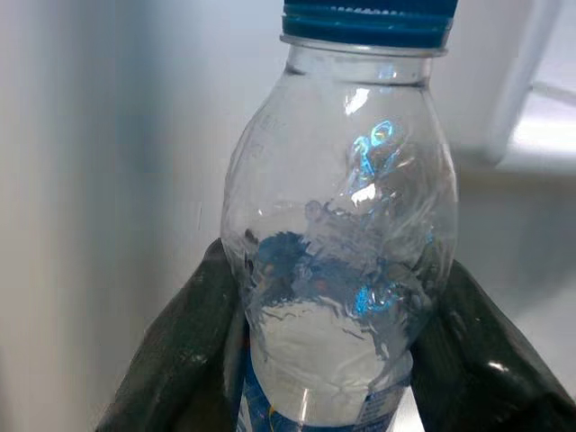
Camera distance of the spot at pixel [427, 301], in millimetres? 68 mm
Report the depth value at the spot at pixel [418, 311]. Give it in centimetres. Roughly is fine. 7 cm
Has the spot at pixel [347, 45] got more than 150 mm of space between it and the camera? no
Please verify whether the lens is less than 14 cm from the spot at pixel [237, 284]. yes
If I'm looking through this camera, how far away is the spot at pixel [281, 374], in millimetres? 74 mm
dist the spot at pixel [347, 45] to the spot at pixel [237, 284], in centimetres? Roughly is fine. 5 cm
